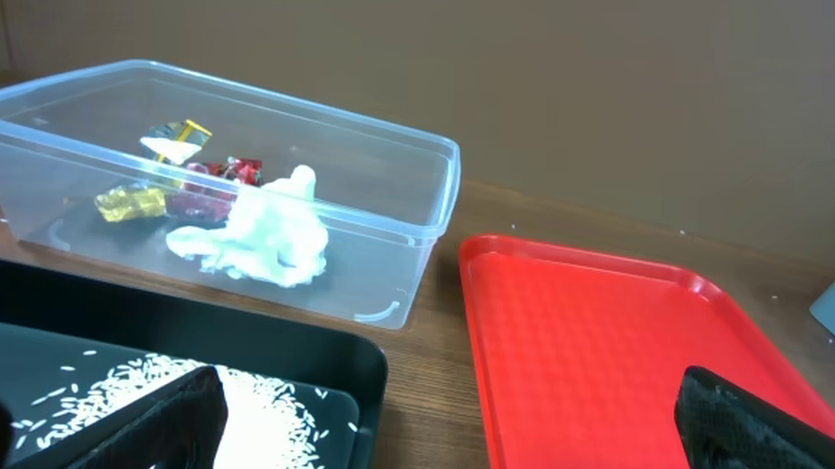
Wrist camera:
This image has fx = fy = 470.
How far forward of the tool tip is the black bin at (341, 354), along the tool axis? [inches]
5.7 inches.
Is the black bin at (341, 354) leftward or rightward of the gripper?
Left.
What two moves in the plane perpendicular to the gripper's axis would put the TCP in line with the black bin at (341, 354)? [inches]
2.6 inches to the left; 4.7 inches down.
